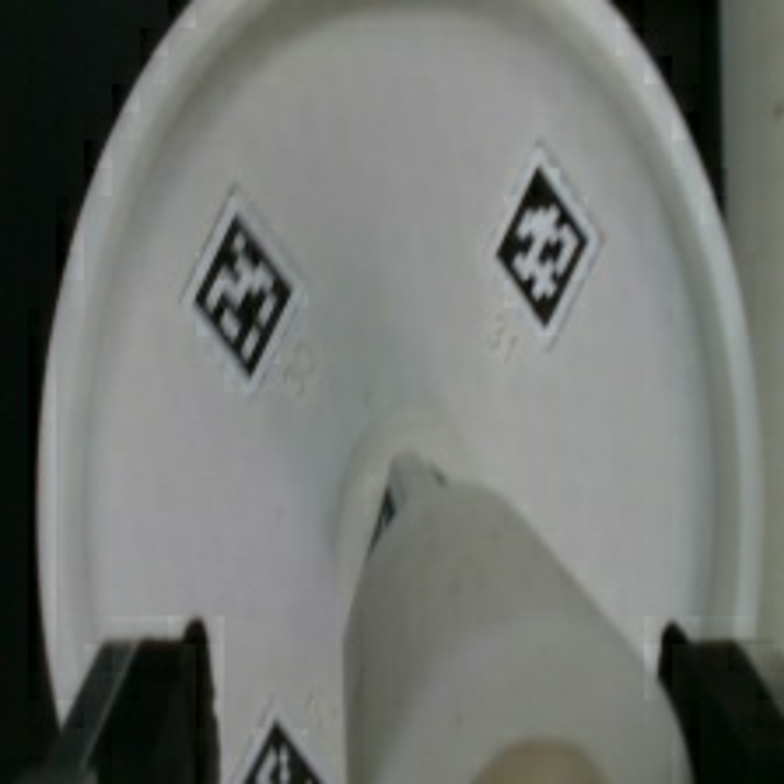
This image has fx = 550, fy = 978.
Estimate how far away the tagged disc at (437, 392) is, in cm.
15.3
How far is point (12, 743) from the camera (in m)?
0.17
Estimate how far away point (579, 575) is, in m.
0.17
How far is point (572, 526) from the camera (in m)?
0.17
